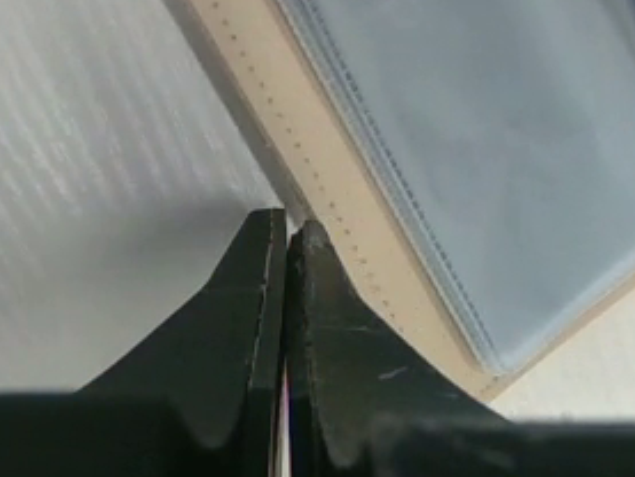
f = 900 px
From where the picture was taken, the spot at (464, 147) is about 6.4 inches away.
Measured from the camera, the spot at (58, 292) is 5.7 inches away.
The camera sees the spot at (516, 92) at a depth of 6.4 inches.
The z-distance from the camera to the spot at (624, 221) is 6.9 inches.
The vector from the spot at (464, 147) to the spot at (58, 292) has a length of 2.9 inches.
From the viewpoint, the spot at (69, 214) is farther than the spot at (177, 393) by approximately 2.5 inches.
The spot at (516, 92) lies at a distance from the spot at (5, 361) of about 3.9 inches.
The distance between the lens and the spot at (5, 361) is 5.7 inches.
